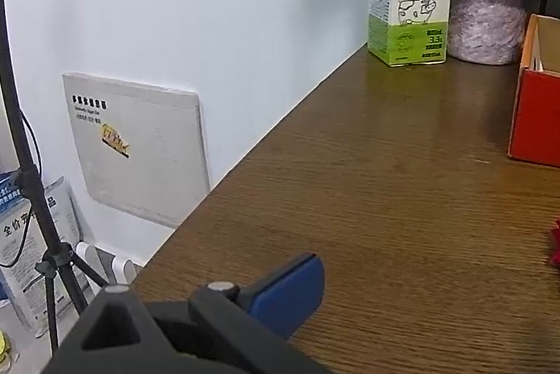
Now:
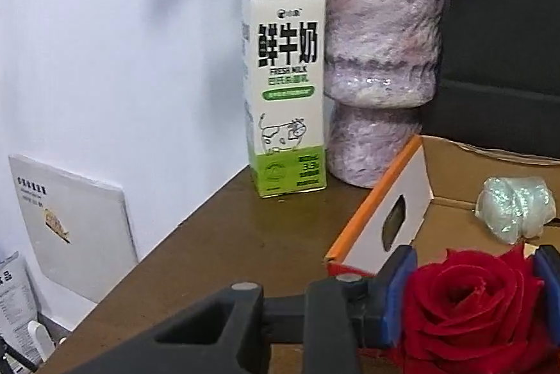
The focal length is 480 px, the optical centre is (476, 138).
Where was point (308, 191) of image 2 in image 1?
[430, 63]
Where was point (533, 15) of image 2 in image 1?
out of view
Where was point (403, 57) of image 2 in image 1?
out of view
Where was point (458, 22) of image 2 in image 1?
out of view
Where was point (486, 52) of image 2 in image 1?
out of view
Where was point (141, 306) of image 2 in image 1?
[310, 137]
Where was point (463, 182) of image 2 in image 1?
out of view
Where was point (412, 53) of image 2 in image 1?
out of view
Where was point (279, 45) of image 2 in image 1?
out of view
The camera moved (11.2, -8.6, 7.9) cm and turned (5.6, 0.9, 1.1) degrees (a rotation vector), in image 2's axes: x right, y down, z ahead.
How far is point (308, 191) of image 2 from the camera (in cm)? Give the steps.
In image 1: (430, 63)
Lens distortion: too large to triangulate
Depth by eye: about 47.5 cm
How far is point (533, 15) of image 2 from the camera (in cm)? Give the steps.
In image 1: out of view, so can't triangulate
Depth by eye: about 43.7 cm
